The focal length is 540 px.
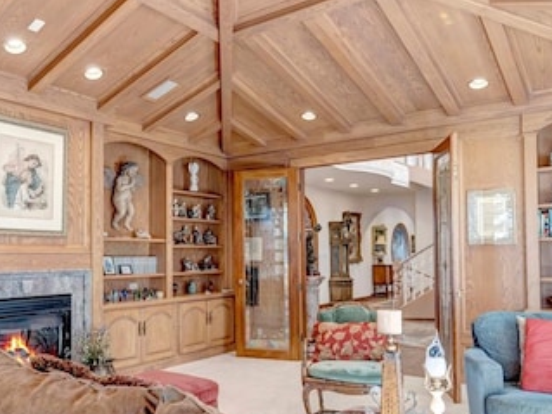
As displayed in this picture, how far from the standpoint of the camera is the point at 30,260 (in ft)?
14.8

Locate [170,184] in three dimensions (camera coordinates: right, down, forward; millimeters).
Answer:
(-1264, -260, 6344)

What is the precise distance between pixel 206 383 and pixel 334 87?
10.5 feet

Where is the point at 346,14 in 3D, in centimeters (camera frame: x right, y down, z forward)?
(51, -144, 431)

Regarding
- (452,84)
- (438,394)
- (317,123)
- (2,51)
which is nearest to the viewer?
(438,394)

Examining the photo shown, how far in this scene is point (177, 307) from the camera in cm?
618

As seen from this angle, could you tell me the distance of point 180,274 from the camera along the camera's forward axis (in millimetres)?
6495

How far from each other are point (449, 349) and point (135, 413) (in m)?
4.40

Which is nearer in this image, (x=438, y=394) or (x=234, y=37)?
(x=438, y=394)

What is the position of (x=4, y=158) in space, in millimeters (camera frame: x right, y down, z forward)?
(-2301, -411, 4388)

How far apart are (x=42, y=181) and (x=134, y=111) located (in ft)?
4.37

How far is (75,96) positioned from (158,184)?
5.52ft

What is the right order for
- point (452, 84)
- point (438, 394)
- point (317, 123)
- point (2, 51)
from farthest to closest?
1. point (317, 123)
2. point (452, 84)
3. point (2, 51)
4. point (438, 394)

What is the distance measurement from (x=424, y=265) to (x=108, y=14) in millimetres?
8845

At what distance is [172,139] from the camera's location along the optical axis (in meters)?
6.35

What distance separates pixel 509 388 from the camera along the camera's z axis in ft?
11.1

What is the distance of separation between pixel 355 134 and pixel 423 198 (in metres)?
7.81

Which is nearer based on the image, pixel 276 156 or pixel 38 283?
pixel 38 283

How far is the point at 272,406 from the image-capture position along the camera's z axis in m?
4.49

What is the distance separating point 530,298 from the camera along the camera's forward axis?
202 inches

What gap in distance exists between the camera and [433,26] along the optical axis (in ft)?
14.1

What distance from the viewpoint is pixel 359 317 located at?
15.4ft
